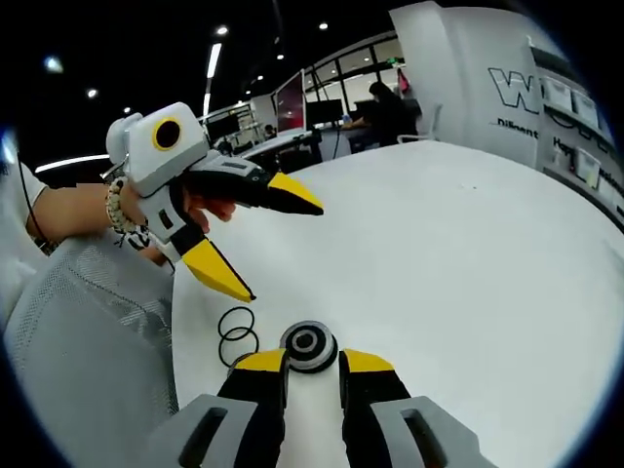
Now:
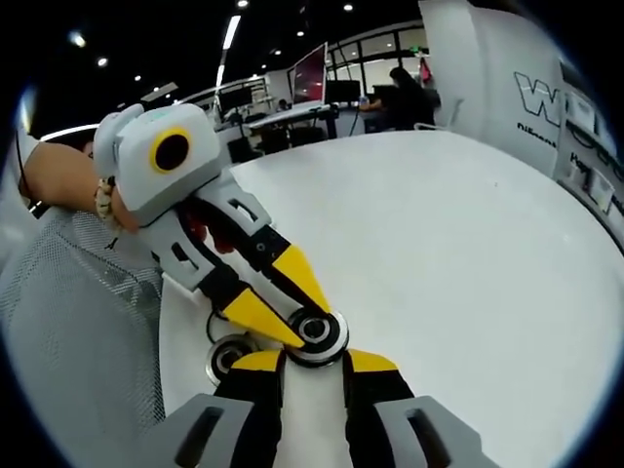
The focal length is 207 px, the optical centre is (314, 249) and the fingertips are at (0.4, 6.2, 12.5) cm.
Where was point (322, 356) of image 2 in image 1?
[313, 363]
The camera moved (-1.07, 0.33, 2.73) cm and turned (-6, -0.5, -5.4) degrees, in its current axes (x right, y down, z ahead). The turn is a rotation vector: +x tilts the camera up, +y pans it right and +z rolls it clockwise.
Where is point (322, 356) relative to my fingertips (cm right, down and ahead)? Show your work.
Same point in image 1: (313, 363)
Lens distortion: too large to triangulate
Depth by eye ≈ 10.9 cm
Right of the camera ≈ 0.5 cm
Down from the camera ≈ 6.3 cm
Offset = (right, down, depth) - fingertips = (0.5, 6.3, 10.9) - (0.4, 6.2, 12.5) = (0.1, 0.1, -1.6) cm
If I closed now, would that point be between the fingertips? yes
